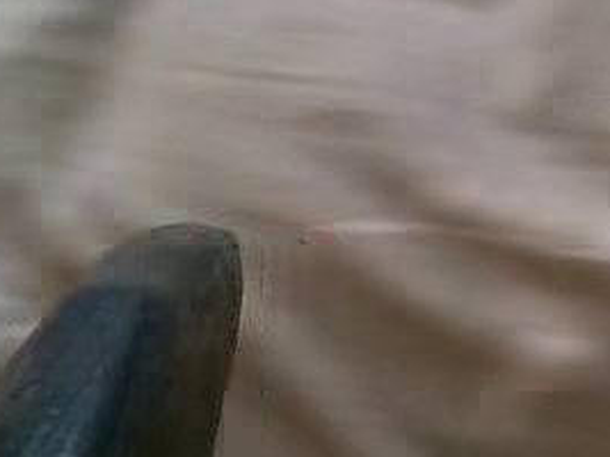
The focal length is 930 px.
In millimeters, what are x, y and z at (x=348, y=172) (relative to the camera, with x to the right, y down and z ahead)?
(15, -19, 316)

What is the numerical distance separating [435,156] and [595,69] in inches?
2.52

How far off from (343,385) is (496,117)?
0.350 ft

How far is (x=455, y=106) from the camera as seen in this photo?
314mm

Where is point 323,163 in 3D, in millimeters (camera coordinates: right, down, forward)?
(6, -23, 319)

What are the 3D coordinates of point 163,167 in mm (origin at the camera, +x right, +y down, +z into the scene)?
(-51, -21, 332)

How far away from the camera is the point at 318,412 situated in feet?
1.043

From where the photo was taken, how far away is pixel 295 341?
321 millimetres

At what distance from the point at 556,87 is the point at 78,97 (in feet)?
0.571

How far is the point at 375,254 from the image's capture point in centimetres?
31.1

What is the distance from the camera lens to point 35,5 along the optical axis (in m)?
0.357

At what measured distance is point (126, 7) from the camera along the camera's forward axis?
350 millimetres

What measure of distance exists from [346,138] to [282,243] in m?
0.043

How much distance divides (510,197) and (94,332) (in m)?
0.248

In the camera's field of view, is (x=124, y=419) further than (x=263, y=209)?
No

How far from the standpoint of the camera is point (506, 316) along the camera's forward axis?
0.300m

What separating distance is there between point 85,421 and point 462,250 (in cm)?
25.1

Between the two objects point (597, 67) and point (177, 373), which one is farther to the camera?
point (597, 67)

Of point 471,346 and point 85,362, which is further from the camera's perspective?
point 471,346

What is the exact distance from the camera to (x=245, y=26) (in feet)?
1.111

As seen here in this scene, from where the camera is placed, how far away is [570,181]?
0.299 m
